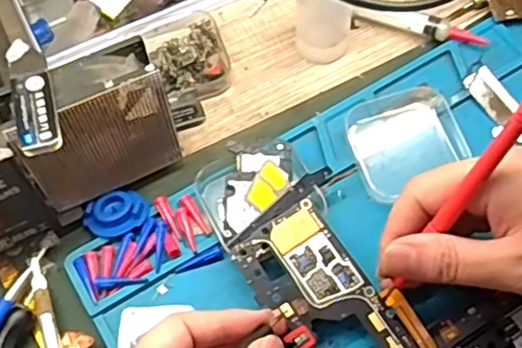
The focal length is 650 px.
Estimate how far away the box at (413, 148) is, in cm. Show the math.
Opposite edges: (355, 162), (454, 117)
Real span ~ 6.5 cm
Span in the image = sqrt((454 - 355)**2 + (162 - 117)**2) = 109 px
Distance = focal length * real span / span in the image = 650 * 6.5 / 109 = 38.8 cm
